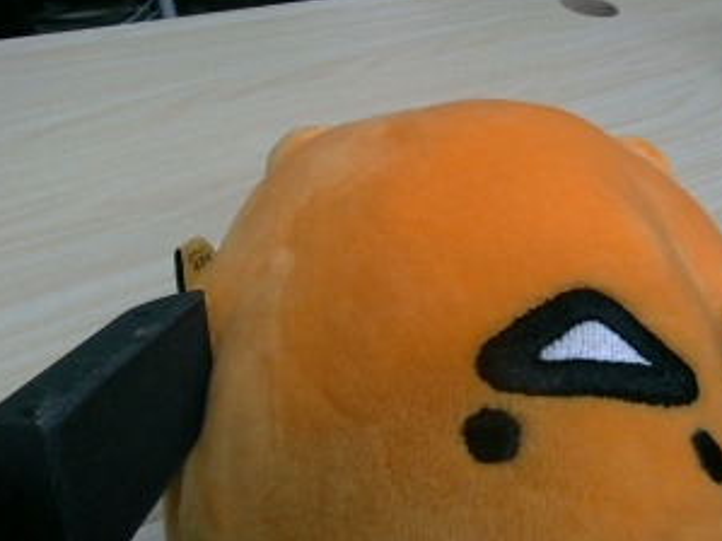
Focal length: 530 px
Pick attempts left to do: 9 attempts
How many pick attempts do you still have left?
I have 9 attempts left.
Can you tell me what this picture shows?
An orange plush toy with black embroidered features sits on a pale wood-grain surface, with a black gripper jaw at its left side.
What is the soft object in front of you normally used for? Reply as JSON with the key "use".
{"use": "cuddling, play or decoration"}
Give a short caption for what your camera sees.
Orange plush toy beside a black gripper
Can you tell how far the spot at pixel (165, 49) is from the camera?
335 mm
